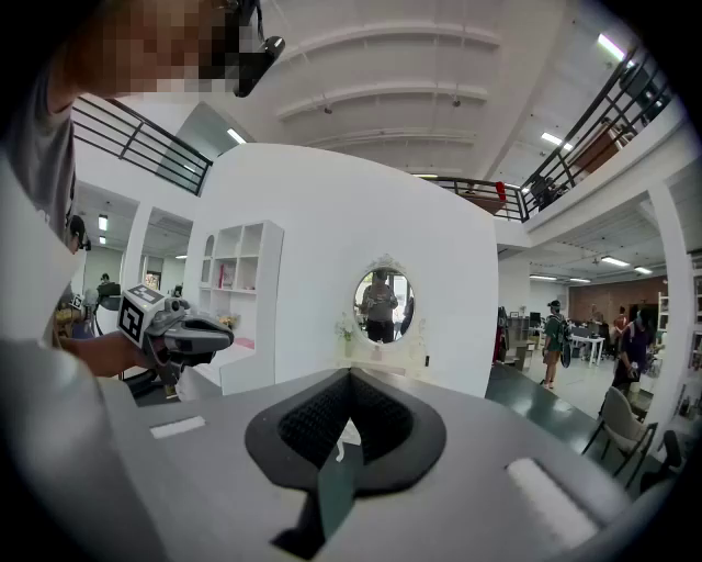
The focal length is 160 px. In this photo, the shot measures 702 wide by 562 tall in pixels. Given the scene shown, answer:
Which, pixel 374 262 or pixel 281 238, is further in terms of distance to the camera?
pixel 281 238

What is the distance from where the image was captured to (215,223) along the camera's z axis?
188.0cm

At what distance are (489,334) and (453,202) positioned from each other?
1.137 meters

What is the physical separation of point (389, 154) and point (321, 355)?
5892 mm

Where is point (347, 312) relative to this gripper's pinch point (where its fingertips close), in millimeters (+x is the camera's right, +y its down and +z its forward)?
(-32, 178, 1205)

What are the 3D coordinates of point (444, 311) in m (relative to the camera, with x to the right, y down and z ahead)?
(0.707, 0.212, 1.166)

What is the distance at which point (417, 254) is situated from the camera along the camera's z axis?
4.080 ft

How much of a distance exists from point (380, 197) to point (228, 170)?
8.172ft

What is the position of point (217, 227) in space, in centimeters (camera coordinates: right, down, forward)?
(-183.5, -76.1, 185.5)

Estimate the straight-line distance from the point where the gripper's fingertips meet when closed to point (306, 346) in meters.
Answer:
1.451

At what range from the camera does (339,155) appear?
149.4cm

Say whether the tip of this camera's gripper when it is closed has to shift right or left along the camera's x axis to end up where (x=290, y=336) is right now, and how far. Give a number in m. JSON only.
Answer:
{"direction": "left", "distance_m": 0.564}

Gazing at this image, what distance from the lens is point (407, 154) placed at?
439.6cm

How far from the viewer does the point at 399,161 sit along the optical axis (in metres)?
4.773

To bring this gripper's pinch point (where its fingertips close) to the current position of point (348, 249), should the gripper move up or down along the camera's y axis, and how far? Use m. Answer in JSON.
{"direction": "up", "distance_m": 0.335}

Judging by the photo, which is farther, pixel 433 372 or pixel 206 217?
pixel 206 217

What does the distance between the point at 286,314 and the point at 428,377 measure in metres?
1.325

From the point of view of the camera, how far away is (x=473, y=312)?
1.125m

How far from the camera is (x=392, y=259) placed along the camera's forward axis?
123.6 cm

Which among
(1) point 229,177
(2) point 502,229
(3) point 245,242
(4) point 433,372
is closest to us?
(4) point 433,372

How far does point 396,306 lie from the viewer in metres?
1.249

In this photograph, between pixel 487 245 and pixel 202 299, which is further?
pixel 202 299

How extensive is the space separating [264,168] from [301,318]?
1936 millimetres

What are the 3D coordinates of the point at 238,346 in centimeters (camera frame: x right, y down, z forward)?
(-110.7, 61.5, 138.7)

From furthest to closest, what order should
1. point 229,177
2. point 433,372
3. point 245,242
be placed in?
point 229,177 > point 245,242 > point 433,372

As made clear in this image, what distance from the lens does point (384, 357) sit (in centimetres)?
120.5

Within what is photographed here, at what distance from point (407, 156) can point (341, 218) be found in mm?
5055
